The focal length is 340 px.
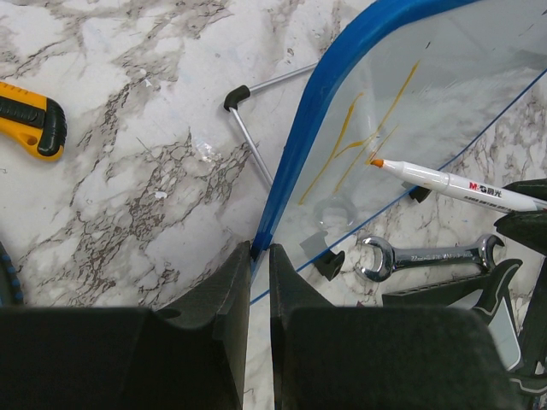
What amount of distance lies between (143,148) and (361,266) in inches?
8.31

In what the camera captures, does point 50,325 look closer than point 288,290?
Yes

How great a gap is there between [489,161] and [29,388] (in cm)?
50.4

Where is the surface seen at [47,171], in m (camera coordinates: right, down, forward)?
(-0.147, -0.024, 0.212)

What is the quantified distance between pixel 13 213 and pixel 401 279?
1.041 ft

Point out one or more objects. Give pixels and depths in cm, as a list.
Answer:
- yellow-and-black utility knife (30, 119): 19.7 cm
- silver wrench (427, 255): 34.0 cm

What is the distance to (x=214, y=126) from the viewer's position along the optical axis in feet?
0.88

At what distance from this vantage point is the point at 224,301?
0.276ft

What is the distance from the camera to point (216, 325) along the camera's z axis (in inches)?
2.69

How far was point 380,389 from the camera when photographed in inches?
1.17

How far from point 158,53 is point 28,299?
0.634 ft

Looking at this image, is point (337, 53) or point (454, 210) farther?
point (454, 210)

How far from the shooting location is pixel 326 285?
29.0 centimetres

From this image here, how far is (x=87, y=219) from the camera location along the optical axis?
218mm

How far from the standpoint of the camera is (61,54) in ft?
0.75

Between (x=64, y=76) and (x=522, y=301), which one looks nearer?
(x=64, y=76)

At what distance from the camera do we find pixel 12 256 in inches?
7.77

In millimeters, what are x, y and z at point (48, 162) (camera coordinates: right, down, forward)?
(-147, -30, 213)
